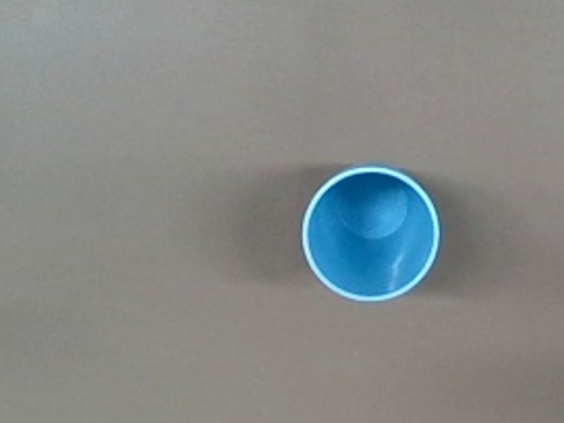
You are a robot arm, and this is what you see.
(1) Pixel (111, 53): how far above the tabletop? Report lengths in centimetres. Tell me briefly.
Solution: It's 0 centimetres up.
